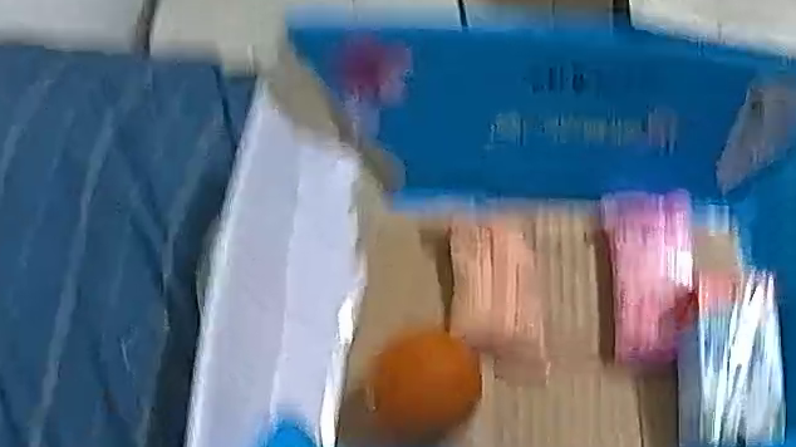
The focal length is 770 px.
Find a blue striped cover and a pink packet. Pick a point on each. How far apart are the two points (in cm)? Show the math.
Blue striped cover: pixel (0, 221), depth ≈ 39.9 cm
Pink packet: pixel (649, 232), depth ≈ 42.1 cm
Gap in the image plane ≈ 38.3 cm
Depth gap = 42.1 - 39.9 = 2.2 cm
Total distance = √(gap in the image plane² + depth gap²) = √(38.3² + 2.2²) = 38.4 cm
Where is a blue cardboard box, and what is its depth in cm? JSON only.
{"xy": [426, 113], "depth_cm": 42.0}
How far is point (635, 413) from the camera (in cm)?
38.3
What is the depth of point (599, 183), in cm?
45.9
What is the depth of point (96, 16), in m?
0.967
